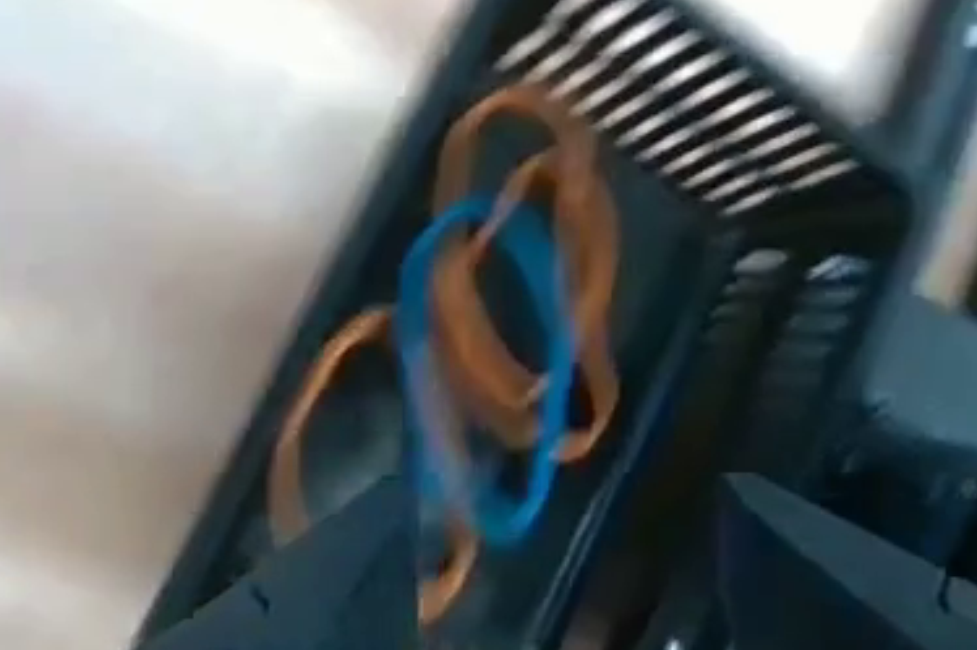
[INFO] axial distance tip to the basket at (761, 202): 12.2 cm
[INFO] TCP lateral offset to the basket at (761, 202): Right by 5.5 cm
